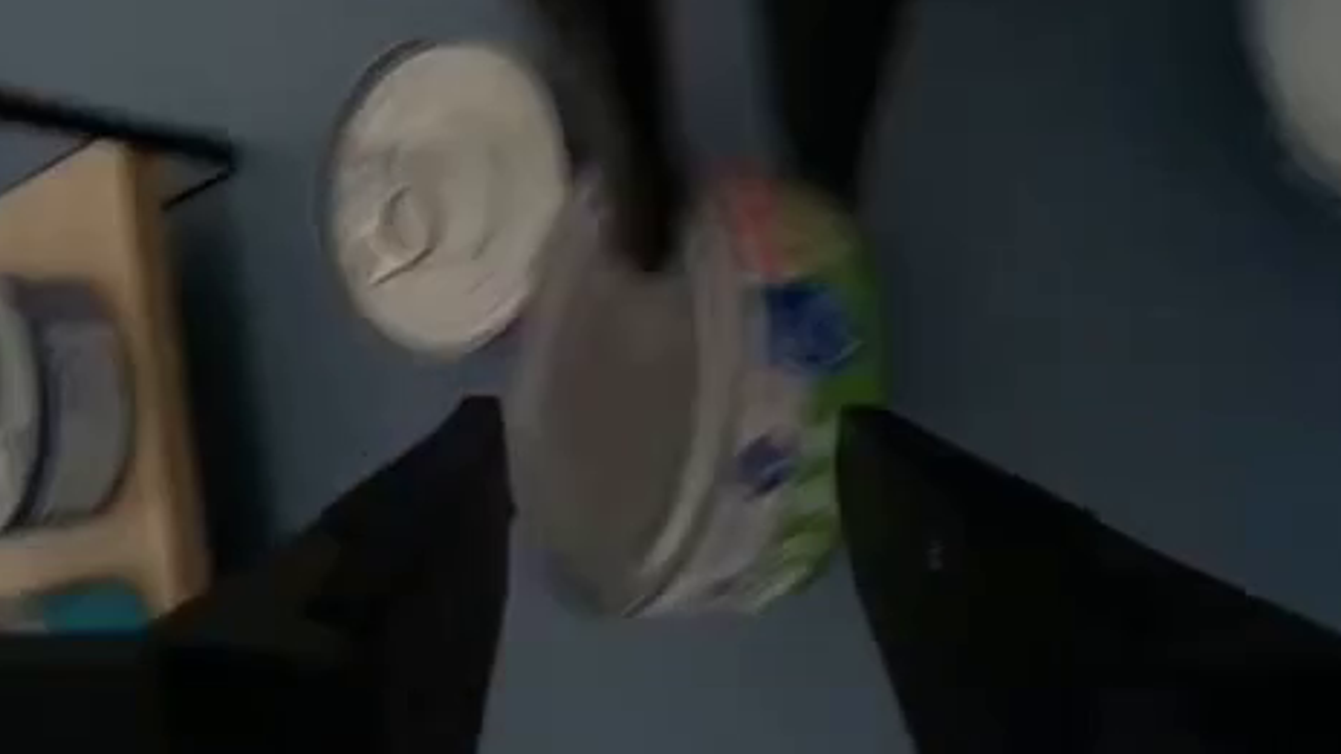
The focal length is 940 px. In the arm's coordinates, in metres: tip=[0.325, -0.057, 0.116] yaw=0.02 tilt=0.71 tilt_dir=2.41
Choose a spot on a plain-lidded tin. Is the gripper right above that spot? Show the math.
Plain-lidded tin: pixel (15, 382)
Going straight down, the gripper lands at: (780, 443)
Gap right in the picture ≈ -0.237 m
Gap up in the picture ≈ 0.010 m
Picture right, in the arm's axes = (cos(yaw), sin(yaw)) = (cos(0.02), sin(0.02)) = (1.000, 0.020)
Picture up, in the arm's axes = (-sin(yaw), cos(yaw)) = (-0.020, 1.000)
Move = gap right · picture right + gap up · picture up = -0.237 · (1.000, 0.020) + 0.010 · (-0.020, 1.000) = (-0.237, 0.005) m
Goal = tip + move = (0.325, -0.057) + (-0.237, 0.005) = (0.088, -0.052) m
Distance to move = √((-0.237)² + 0.005²) = 0.237 m
Lined up (within 0.02 m)? 0.237 ≥ 0.02, so no
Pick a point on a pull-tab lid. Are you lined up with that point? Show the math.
Pull-tab lid: pixel (446, 171)
Going straight down, the gripper lands at: (780, 443)
Gap right in the picture ≈ -0.111 m
Gap up in the picture ≈ 0.064 m
Picture right, in the arm's axes = (cos(yaw), sin(yaw)) = (cos(0.02), sin(0.02)) = (1.000, 0.020)
Picture up, in the arm's axes = (-sin(yaw), cos(yaw)) = (-0.020, 1.000)
Move = gap right · picture right + gap up · picture up = -0.111 · (1.000, 0.020) + 0.064 · (-0.020, 1.000) = (-0.112, 0.062) m
Goal = tip + move = (0.325, -0.057) + (-0.112, 0.062) = (0.213, 0.005) m
Distance to move = √((-0.112)² + 0.062²) = 0.128 m
Lined up (within 0.02 m)? 0.128 ≥ 0.02, so no
